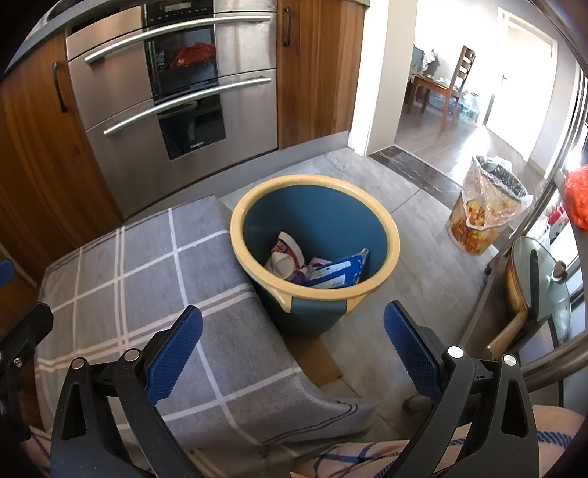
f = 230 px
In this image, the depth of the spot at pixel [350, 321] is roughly 50.5 cm.
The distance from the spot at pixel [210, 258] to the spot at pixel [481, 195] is 71.0 cm.
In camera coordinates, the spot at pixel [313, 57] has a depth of 59.6 cm.
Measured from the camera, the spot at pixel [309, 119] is 79.9 cm away.
